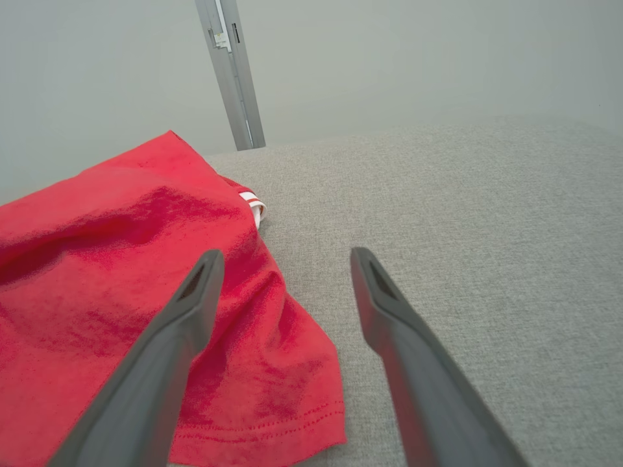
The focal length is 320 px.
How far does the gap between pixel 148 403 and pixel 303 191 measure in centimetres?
26.6

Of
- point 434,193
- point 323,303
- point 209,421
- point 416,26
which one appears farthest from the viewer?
point 416,26

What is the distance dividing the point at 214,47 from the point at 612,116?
0.795 m

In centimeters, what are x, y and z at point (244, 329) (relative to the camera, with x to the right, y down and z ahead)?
(-3.5, 5.0, 16.4)

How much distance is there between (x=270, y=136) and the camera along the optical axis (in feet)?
2.335

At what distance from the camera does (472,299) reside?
203mm

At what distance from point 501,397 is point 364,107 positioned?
606 millimetres

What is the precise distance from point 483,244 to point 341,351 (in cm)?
13.0

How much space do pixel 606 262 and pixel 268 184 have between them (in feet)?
0.877

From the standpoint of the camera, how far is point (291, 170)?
0.351 meters

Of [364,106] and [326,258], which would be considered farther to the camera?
[364,106]

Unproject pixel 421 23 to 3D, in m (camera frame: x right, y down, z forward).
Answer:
(0.191, -0.366, 0.573)

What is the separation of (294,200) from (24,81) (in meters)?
0.717

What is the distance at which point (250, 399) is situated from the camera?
0.503 ft

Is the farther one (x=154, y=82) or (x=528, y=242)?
(x=154, y=82)

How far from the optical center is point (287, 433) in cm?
14.7

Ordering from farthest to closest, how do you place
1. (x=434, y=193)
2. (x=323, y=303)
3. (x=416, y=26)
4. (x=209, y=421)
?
(x=416, y=26) > (x=434, y=193) > (x=323, y=303) > (x=209, y=421)

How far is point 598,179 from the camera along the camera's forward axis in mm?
292

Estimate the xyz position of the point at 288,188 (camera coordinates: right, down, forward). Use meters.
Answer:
(-0.023, -0.045, 0.320)

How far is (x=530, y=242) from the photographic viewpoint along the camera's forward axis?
236mm

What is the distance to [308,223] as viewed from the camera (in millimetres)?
271

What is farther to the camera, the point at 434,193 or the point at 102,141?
the point at 102,141

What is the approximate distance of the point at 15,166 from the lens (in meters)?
0.720
